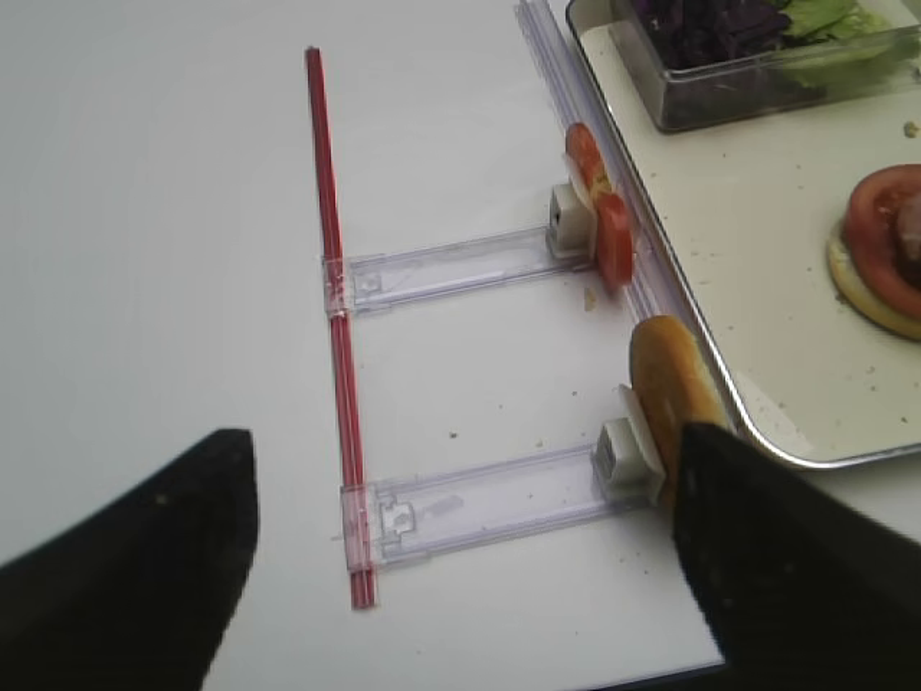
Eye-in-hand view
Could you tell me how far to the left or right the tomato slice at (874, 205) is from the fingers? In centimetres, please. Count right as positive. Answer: +21.7
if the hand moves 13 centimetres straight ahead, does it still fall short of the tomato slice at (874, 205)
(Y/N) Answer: Y.
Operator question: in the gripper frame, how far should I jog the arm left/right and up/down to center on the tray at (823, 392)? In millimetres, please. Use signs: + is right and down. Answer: +178, +93
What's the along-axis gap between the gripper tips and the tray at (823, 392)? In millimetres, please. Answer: 205
